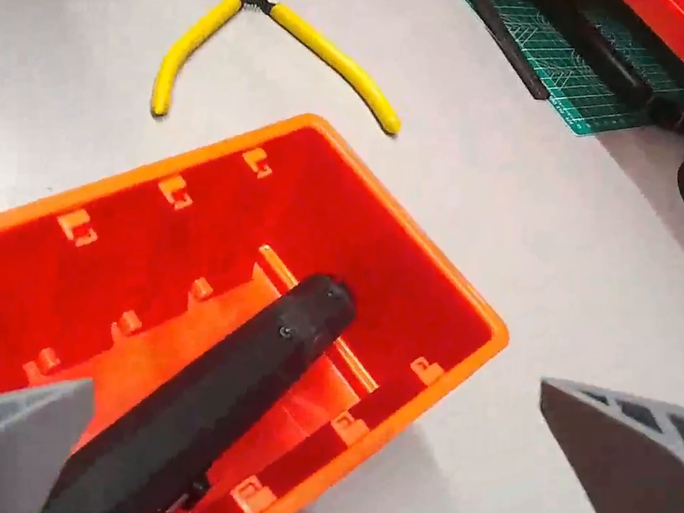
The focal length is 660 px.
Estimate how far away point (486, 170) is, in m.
0.37
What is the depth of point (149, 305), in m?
0.23
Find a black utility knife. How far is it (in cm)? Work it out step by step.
Location: (159, 448)
Edges: (126, 414), (189, 493)
Span in pixels = sqrt((189 - 126)**2 + (493 - 414)**2) = 101 px
Real span ~ 2.6 cm
Distance from the camera = focal length * real span / span in pixels = 660 * 2.6 / 101 = 17.0 cm
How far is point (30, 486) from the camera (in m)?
0.09
